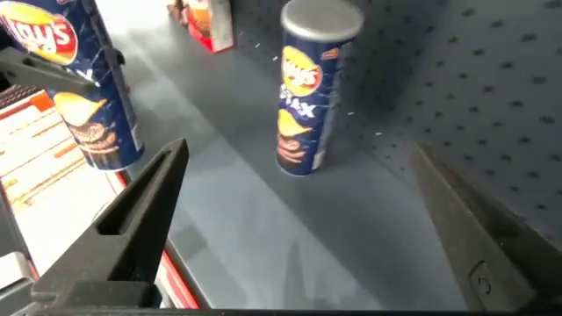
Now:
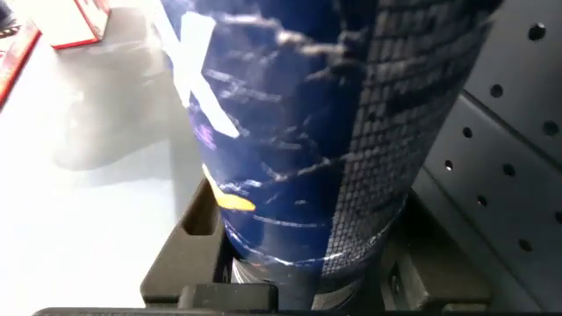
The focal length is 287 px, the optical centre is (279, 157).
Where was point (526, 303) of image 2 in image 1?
[365, 151]
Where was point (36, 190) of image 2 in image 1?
hidden
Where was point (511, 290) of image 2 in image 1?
[362, 150]
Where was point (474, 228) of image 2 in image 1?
[349, 135]
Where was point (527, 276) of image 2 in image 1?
[364, 143]
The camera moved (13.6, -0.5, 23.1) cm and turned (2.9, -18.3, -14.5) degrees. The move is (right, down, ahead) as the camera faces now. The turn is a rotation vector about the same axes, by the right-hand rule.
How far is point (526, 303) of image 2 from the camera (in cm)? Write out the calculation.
In image 1: (365, 151)
Lens distortion: small
Without the rotation = (365, 151) rotated by (-2.9, 18.3, 14.5) degrees = (476, 204)
Parallax in y = 204 - 303 = -99 px
Pixels from centre = 204 - 157 = 47 px
Depth = (focal length · move down - pixels from centre · move ahead) / parallax = (287 · (-0.5) - 47 · 23.1) / (-99) = (-143.5 - 1085.7) / (-99) = -1229.2 / (-99) = 12.4 cm
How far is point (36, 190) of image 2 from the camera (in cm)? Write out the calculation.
In image 1: hidden, so can't triangulate
Depth ≈ 18.7 cm
